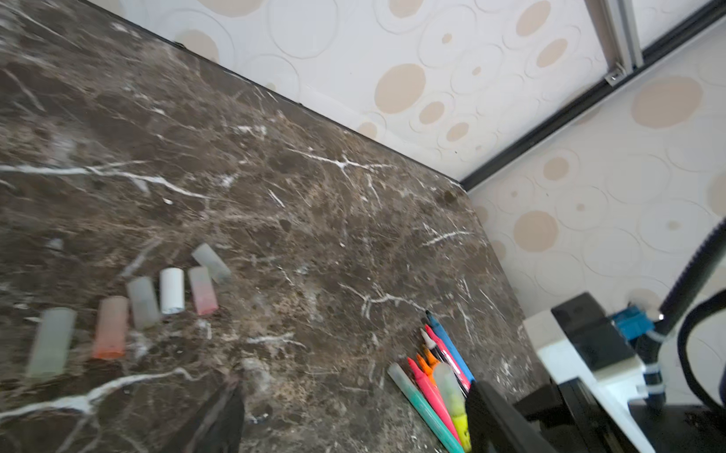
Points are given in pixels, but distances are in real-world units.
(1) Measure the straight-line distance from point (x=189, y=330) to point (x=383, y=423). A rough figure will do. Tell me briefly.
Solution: 8 in
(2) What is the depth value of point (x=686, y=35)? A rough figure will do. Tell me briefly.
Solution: The camera is 25 in from point (x=686, y=35).
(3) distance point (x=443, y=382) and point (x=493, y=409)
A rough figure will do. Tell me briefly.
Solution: That's roughly 14 in.
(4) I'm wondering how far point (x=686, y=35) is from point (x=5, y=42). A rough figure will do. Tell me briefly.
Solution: About 42 in.
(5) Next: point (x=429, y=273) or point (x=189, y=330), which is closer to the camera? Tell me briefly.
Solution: Point (x=189, y=330) is in front.
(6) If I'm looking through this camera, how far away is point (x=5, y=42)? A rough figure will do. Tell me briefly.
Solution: Roughly 9 in from the viewpoint.
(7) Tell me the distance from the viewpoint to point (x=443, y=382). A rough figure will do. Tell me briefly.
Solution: 15 in, roughly.
